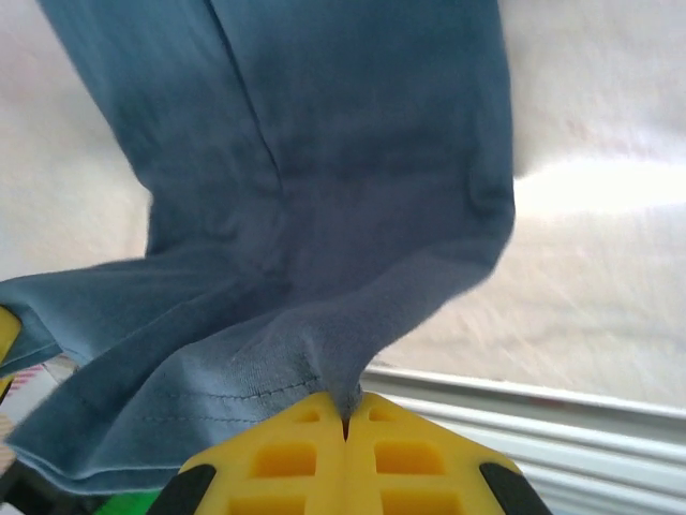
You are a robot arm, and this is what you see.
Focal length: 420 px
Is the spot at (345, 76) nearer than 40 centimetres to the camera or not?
yes
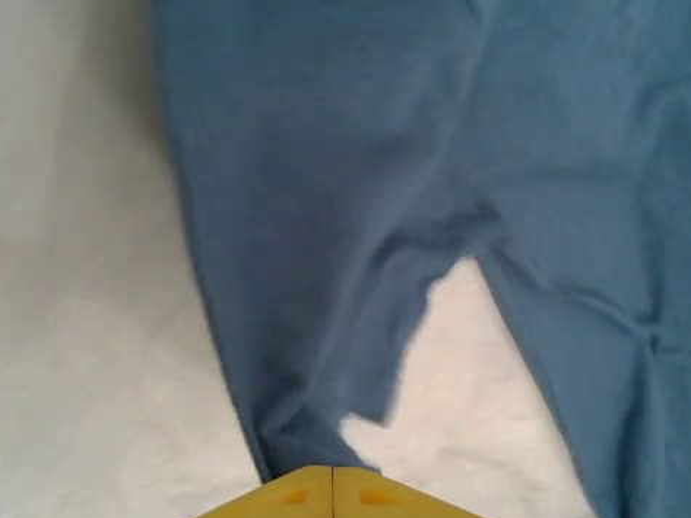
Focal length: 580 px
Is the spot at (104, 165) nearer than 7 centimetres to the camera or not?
no
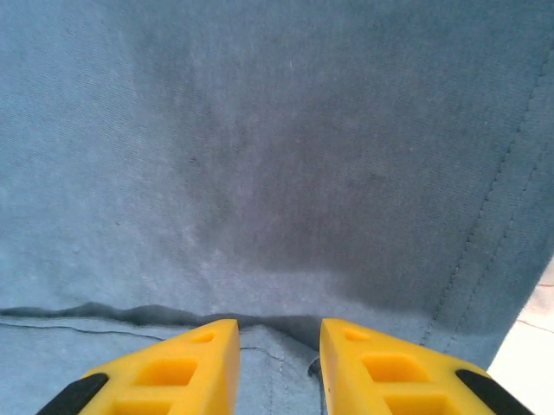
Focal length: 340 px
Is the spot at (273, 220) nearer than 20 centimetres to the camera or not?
yes
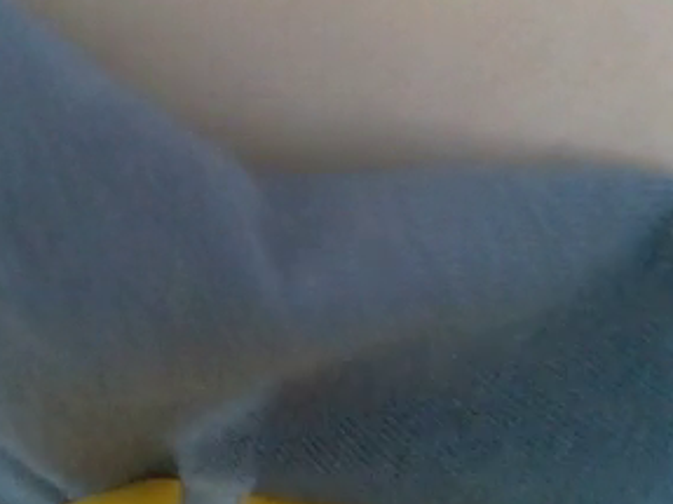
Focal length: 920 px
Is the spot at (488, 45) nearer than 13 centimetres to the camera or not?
yes
